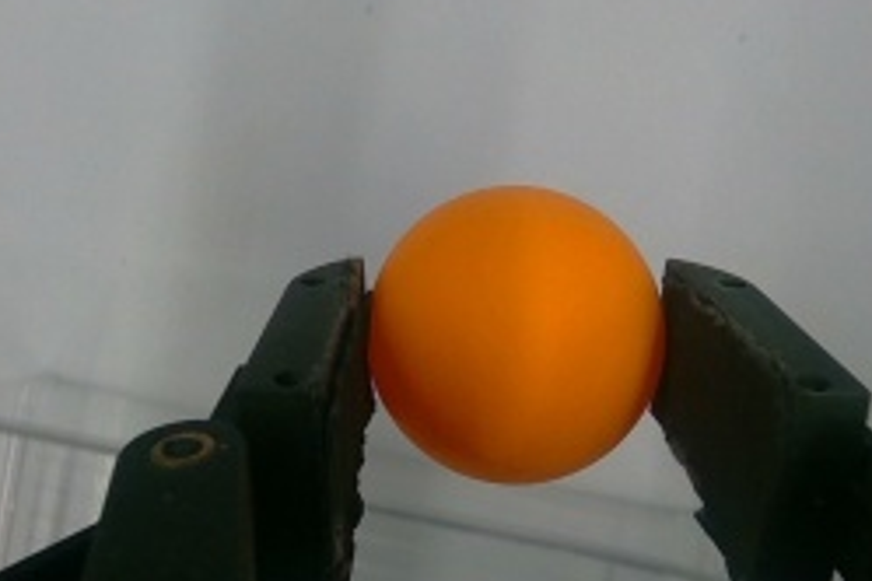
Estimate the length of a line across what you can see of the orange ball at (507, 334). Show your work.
Actual span ≈ 3.4 cm
Edges: (372, 334), (663, 334)
Apparent span = 663 - 372 = 291 px
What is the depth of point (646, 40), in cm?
25.3
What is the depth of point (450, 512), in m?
0.26
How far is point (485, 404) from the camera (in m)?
0.08
